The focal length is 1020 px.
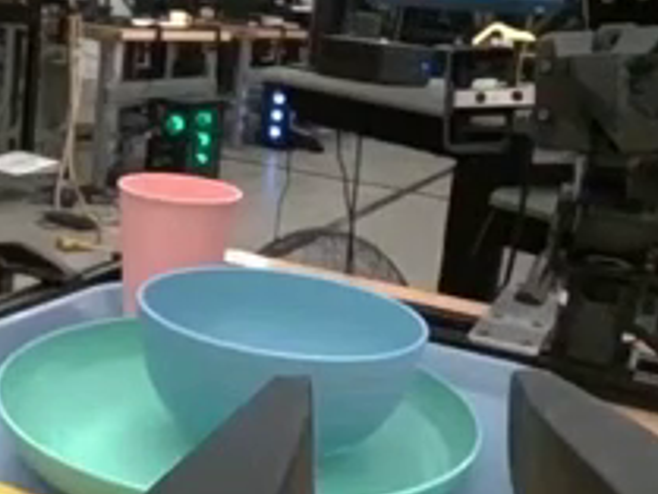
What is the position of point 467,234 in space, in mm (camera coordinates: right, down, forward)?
(168, -16, 1256)

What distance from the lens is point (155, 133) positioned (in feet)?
15.006

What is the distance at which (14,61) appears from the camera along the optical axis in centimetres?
461.3

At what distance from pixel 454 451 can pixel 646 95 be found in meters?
0.219

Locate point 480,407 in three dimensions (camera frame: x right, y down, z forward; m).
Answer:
(0.098, 0.105, 0.673)

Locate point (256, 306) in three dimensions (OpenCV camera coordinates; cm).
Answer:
(-4.6, 3.7, 63.6)

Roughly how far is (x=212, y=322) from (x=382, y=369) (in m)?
0.147

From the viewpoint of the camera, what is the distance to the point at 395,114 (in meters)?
1.185

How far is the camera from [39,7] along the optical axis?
4549 mm

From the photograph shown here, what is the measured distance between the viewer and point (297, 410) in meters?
0.095

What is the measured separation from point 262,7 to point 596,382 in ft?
14.158

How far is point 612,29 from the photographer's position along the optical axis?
0.511m

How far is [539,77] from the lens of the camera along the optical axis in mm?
505

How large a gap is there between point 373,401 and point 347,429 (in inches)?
0.83

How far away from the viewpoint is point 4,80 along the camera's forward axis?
15.236 ft

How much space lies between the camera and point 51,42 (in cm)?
471.4
